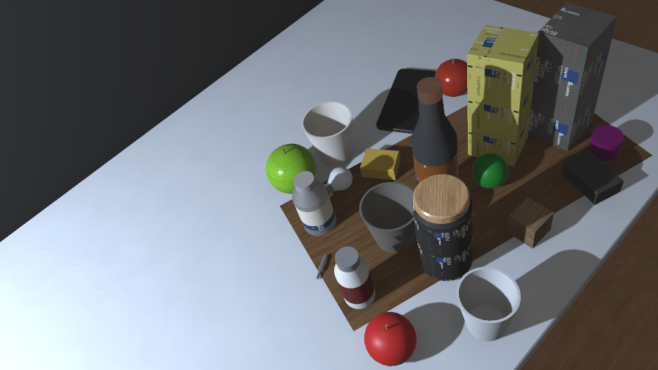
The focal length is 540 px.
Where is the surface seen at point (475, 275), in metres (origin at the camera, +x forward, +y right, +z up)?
(0.657, 0.179, -0.111)

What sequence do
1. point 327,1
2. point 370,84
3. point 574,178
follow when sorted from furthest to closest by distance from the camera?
point 327,1 > point 370,84 > point 574,178

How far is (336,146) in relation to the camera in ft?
2.805

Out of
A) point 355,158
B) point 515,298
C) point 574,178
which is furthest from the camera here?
point 355,158

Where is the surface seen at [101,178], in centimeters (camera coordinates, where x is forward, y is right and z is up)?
(100.9, -42.6, 1.3)

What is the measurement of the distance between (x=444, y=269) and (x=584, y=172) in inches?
10.07

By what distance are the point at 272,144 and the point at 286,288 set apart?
0.297 m

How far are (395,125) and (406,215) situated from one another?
7.83 inches

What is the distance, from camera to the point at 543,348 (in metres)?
1.387

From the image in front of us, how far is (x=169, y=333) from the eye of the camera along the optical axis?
774 millimetres

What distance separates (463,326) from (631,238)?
3.522ft

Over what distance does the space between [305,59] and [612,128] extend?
1.920 feet

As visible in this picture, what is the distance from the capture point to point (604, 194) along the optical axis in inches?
29.51

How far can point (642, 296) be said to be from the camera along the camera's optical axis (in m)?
1.417

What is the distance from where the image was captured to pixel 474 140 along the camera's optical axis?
0.829 meters

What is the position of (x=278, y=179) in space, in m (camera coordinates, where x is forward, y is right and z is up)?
(0.841, -0.078, 0.009)

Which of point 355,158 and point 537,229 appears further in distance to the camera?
point 355,158

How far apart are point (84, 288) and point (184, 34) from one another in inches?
19.39

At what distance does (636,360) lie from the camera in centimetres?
132.5

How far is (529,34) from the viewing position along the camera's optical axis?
708mm

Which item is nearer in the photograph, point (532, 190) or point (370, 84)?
point (532, 190)

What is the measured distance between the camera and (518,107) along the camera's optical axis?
2.408 ft

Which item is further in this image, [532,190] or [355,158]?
[355,158]
